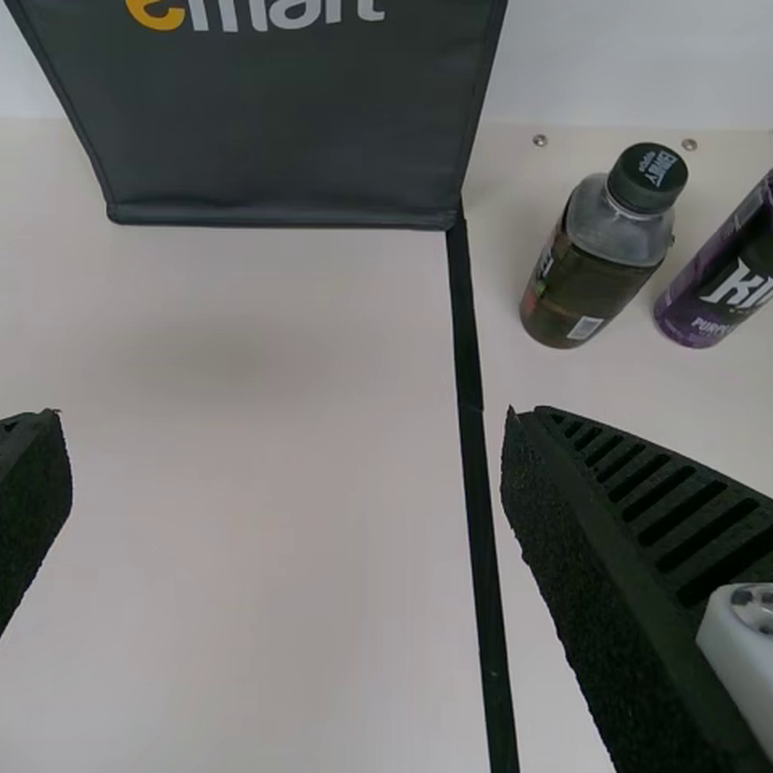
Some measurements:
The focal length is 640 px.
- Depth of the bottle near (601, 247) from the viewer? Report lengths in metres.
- 0.386 metres.
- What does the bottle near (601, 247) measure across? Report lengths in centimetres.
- 6.7 centimetres.
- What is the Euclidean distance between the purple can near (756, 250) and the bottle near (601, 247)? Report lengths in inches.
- 4.0 inches.
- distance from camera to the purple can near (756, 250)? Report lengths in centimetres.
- 39.5 centimetres.
